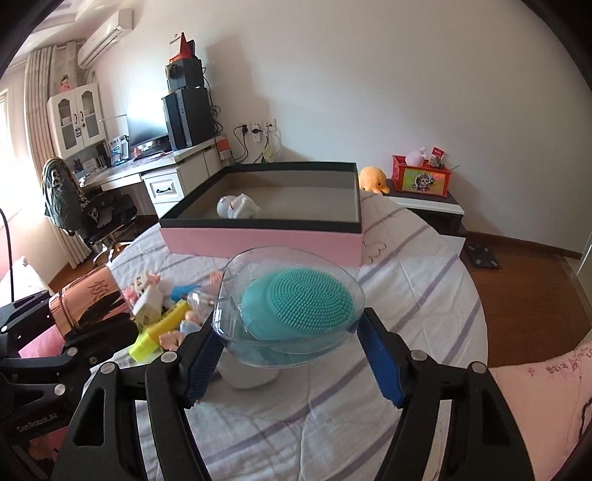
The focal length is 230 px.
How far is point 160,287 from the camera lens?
0.26 metres

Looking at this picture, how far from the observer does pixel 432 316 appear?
187mm

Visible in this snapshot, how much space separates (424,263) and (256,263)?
22.3cm

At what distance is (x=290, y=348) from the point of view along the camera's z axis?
0.287 ft

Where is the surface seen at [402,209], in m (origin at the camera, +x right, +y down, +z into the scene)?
(0.189, -0.075, 0.355)

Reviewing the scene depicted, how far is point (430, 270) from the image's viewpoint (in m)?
0.24

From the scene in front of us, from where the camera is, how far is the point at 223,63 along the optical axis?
104.8cm

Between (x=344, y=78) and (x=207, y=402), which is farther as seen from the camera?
(x=344, y=78)

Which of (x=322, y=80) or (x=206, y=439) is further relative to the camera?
(x=322, y=80)

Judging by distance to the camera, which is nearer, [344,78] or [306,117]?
[344,78]

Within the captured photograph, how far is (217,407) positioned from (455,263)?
307 mm

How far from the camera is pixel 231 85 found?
3.770 ft

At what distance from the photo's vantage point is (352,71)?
0.97m

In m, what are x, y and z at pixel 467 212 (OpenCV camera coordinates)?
(1.273, -0.296, 1.269)

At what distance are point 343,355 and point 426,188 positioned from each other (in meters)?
1.24

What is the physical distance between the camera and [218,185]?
1.446 ft

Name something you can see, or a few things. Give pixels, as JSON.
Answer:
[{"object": "clear brush case", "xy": [292, 309]}, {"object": "pink box", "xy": [258, 242]}]

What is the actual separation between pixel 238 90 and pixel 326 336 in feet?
5.16
